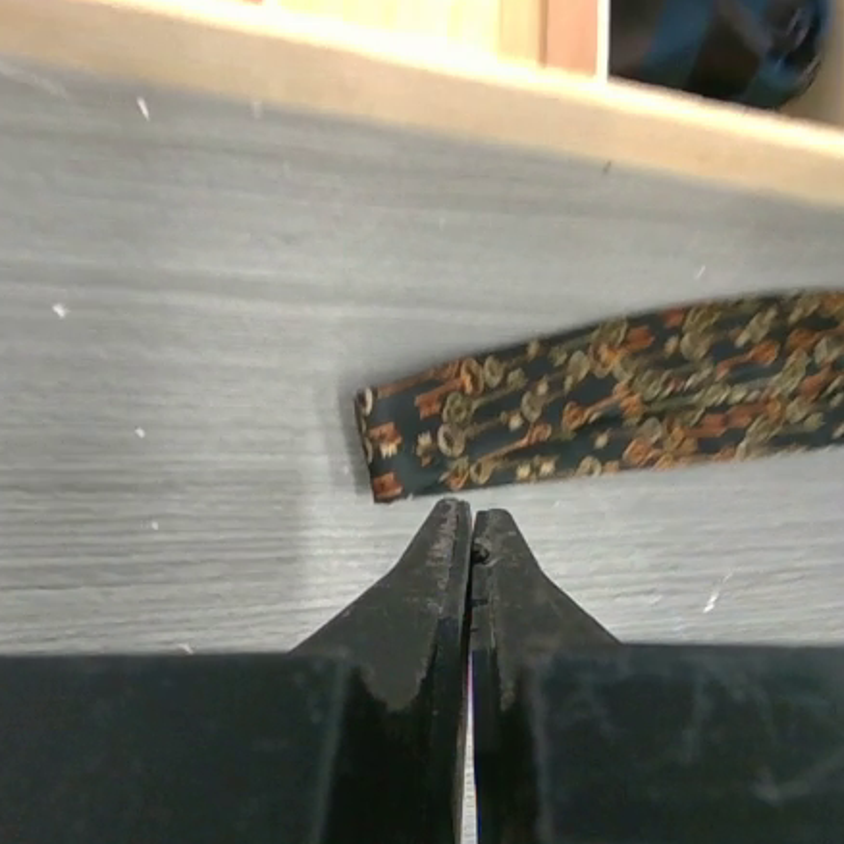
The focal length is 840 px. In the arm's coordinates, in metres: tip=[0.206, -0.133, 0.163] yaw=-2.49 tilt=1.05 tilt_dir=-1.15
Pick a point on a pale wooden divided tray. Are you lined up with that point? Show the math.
Pale wooden divided tray: at (438, 74)
Where the gripper would land if lowered vertically: (317, 531)
Error right in the image ≈ 0.024 m
Error up in the image ≈ 0.142 m
Image right, in the arm's axes = (cos(yaw), sin(yaw)) = (cos(-2.49), sin(-2.49)) = (-0.795, -0.606)
Image up, in the arm's axes = (-sin(yaw), cos(yaw)) = (0.606, -0.795)
Move = error right × image right + error up × image up = 0.024 × (-0.795, -0.606) + 0.142 × (0.606, -0.795) = (0.067, -0.127) m
New position = tip + move = (0.206, -0.133) + (0.067, -0.127) = (0.273, -0.260) m
Length of the move = √(0.067² + (-0.127)²) = 0.144 m
Lined up (within 0.02 m)? 0.144 ≥ 0.02, so no
